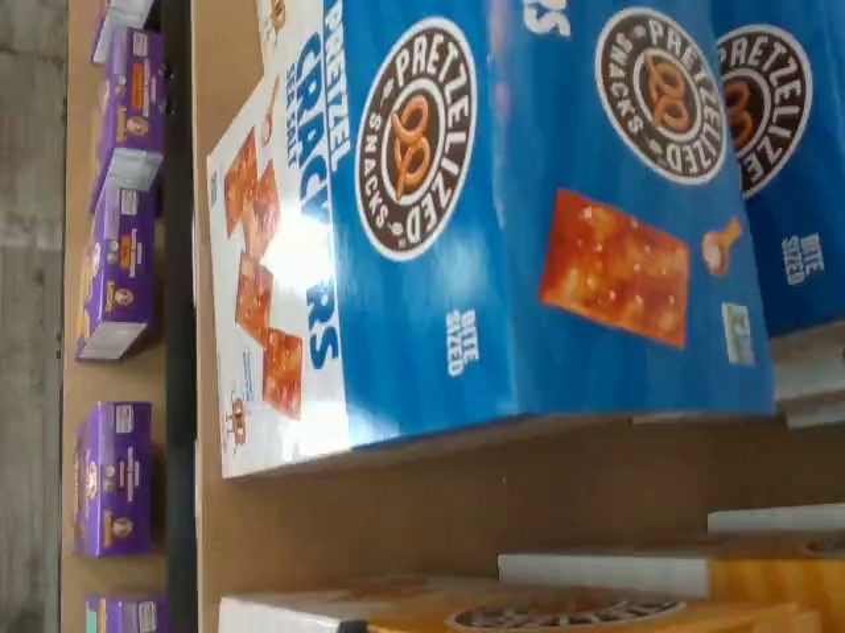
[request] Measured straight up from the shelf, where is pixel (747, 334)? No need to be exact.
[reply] Its height is 217 millimeters.
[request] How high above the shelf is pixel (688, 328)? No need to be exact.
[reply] Its height is 218 millimeters.
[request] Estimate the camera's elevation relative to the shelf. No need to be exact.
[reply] The camera is at 333 millimeters.
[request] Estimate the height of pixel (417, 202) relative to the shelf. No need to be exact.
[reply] Its height is 179 millimeters.
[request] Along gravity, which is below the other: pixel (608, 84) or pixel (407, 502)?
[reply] It's pixel (407, 502).
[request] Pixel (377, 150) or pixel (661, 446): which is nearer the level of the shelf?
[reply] It's pixel (661, 446).
